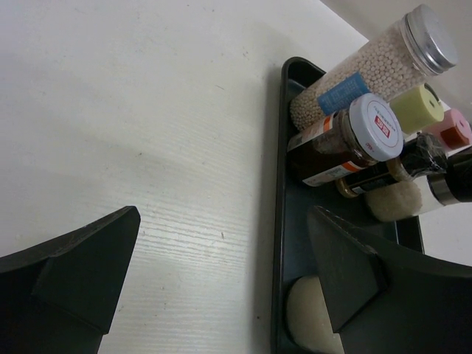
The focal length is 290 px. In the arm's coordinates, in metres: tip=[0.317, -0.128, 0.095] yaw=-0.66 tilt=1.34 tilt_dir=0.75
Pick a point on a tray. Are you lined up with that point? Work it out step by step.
Tray: pixel (293, 258)
Spot straight below the gripper: (162, 241)
Gap right in the picture ~ 0.131 m
Gap up in the picture ~ -0.004 m
Picture right, in the arm's axes = (cos(yaw), sin(yaw)) = (cos(-0.66), sin(-0.66)) = (0.790, -0.613)
Picture up, in the arm's axes = (-sin(yaw), cos(yaw)) = (0.613, 0.790)
Move = gap right * picture right + gap up * picture up = 0.131 * (0.790, -0.613) + (-0.004) * (0.613, 0.790) = (0.101, -0.083) m
New position = tip + move = (0.317, -0.128) + (0.101, -0.083) = (0.418, -0.211) m
Distance to move = sqrt(0.101**2 + (-0.083)**2) = 0.131 m
Lined up (within 0.02 m)? 0.131 >= 0.02, so no
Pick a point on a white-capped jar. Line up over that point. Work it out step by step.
White-capped jar: pixel (415, 51)
Spot straight below the gripper: (162, 241)
Gap right in the picture ~ 0.139 m
Gap up in the picture ~ 0.139 m
Picture right, in the arm's axes = (cos(yaw), sin(yaw)) = (cos(-0.66), sin(-0.66)) = (0.790, -0.613)
Picture up, in the arm's axes = (-sin(yaw), cos(yaw)) = (0.613, 0.790)
Move = gap right * picture right + gap up * picture up = 0.139 * (0.790, -0.613) + 0.139 * (0.613, 0.790) = (0.195, 0.025) m
New position = tip + move = (0.317, -0.128) + (0.195, 0.025) = (0.512, -0.103) m
Distance to move = sqrt(0.195**2 + 0.025**2) = 0.197 m
Lined up before moving (within 0.02 m)? 0.197 >= 0.02, so no
